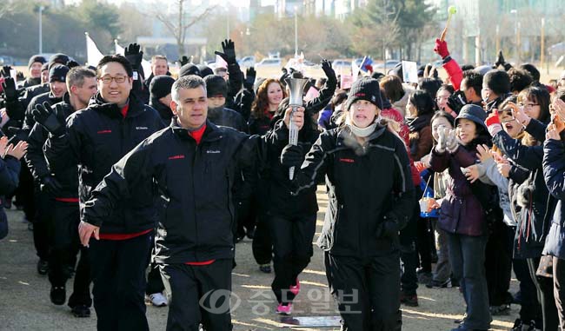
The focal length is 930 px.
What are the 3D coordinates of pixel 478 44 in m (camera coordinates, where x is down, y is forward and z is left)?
(-9.98, 76.56, -16.19)

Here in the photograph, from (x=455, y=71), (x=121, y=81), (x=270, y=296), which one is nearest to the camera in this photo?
(x=121, y=81)

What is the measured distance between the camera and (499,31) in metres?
79.1

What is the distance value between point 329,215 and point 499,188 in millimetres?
1901

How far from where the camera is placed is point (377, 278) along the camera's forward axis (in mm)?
6352

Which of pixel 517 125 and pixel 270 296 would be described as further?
pixel 270 296

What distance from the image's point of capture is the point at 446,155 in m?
7.70

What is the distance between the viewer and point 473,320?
24.8ft

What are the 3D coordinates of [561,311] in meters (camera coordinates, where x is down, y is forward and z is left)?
(1.02, 6.45, -1.95)

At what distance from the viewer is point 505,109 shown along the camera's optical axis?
7594mm

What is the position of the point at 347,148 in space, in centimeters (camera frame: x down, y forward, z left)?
(-12, 640, -45)

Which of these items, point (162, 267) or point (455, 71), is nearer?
point (162, 267)

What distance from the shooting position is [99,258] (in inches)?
278

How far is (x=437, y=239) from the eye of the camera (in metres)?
9.73

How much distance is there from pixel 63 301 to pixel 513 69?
5.48 m

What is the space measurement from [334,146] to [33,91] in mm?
7096

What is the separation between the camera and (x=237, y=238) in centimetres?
1180

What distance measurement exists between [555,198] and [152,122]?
3.10 meters

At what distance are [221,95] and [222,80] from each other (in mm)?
156

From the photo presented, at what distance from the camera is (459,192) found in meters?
7.71

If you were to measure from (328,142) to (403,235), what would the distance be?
2648 mm

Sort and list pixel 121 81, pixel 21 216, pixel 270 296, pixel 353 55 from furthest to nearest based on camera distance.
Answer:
pixel 353 55 > pixel 21 216 > pixel 270 296 > pixel 121 81

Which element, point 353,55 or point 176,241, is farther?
point 353,55
